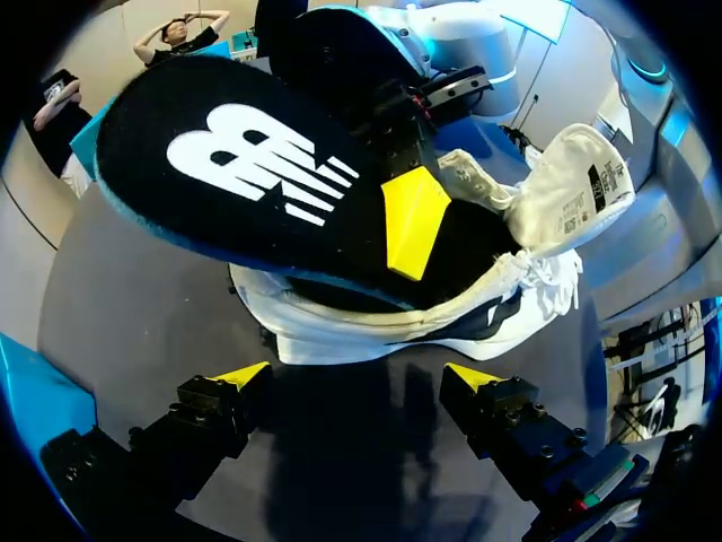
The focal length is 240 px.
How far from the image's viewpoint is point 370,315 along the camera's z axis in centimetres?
10.0

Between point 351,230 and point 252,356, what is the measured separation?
0.141 metres

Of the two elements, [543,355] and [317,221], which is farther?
[543,355]

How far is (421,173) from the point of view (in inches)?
3.18

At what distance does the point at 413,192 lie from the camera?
0.082 m

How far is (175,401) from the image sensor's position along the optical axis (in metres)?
0.136

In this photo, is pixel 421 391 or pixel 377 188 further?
pixel 421 391

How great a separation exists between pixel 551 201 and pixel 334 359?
0.169 m

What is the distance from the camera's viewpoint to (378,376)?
16.6cm

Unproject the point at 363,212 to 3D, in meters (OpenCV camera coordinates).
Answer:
(0.002, -0.022, 0.080)

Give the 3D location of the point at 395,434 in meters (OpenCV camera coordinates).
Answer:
(0.027, 0.117, 0.147)

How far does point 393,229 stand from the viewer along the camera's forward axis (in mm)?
84

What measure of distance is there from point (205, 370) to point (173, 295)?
82 mm

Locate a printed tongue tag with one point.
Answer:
(599, 182)

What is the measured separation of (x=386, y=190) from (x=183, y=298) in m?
0.201

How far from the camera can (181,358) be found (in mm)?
153

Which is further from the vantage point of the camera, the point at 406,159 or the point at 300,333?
the point at 300,333

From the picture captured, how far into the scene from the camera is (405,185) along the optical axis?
0.084 m

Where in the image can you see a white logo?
(265,158)
